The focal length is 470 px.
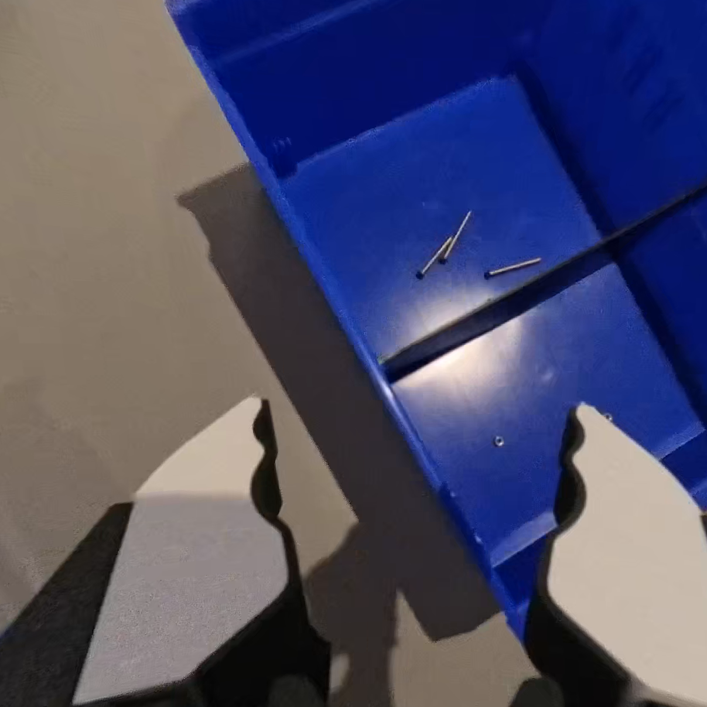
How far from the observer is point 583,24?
273 mm

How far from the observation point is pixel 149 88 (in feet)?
1.026

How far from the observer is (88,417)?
0.891ft

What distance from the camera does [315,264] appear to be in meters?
0.186

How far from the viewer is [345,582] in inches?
9.93

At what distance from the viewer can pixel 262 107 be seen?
0.259 metres

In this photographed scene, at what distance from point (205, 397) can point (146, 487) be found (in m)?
0.185

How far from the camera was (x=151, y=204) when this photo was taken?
0.978 ft

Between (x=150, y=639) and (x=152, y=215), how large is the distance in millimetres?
269

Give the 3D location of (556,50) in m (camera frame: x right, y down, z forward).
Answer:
(0.122, -0.171, 0.296)

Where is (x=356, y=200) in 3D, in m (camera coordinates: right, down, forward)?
(0.006, -0.084, 0.300)

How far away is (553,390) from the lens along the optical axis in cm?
27.7

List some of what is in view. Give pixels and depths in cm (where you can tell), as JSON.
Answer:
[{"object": "thin black divider", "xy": [560, 282]}, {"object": "grey table", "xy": [43, 178], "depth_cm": 30.0}]

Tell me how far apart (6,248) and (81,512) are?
14.3 cm
